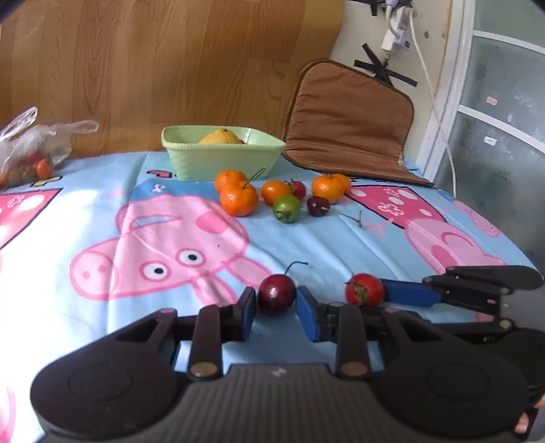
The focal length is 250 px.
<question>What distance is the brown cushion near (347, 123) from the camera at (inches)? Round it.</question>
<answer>Roughly 21 in.</answer>
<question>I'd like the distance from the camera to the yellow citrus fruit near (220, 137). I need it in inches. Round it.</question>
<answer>It's 12 in away.</answer>
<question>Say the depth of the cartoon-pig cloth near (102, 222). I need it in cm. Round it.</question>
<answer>Roughly 20 cm.</answer>
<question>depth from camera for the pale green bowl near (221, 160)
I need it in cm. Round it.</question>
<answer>I'd estimate 30 cm.</answer>
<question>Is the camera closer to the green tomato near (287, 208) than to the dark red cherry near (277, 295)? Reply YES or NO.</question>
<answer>NO</answer>
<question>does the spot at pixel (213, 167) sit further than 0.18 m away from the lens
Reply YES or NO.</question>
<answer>YES</answer>
